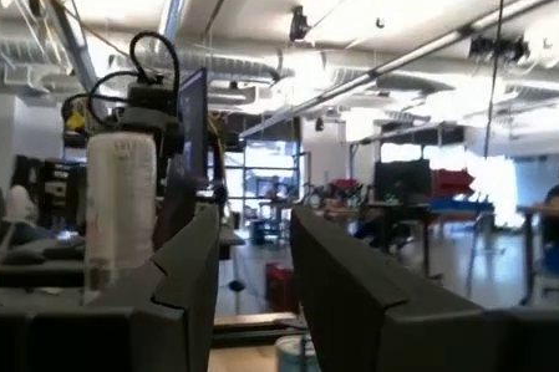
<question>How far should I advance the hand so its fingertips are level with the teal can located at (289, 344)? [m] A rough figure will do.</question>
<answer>Roughly 0.24 meters.</answer>
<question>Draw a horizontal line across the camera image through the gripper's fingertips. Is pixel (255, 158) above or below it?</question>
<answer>In the camera image, pixel (255, 158) is above the gripper's fingertips.</answer>
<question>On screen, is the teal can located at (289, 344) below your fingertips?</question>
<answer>Yes.</answer>
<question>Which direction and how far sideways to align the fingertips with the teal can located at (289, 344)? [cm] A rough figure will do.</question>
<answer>From here, 6 centimeters to the right.</answer>
